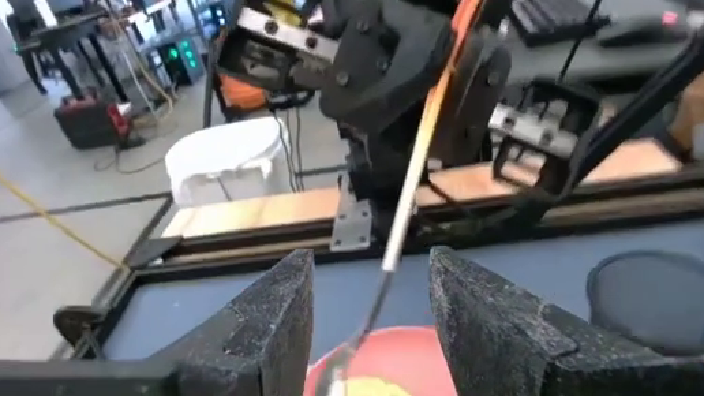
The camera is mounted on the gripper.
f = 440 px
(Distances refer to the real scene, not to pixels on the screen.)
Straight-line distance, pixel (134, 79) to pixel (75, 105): 1.9 ft.
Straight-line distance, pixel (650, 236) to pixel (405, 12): 1.5 ft.
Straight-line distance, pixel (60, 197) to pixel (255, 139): 7.6 ft.
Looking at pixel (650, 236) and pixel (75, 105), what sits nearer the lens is pixel (650, 236).
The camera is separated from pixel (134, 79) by 12.7 ft.
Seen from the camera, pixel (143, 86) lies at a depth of 13.0 ft.
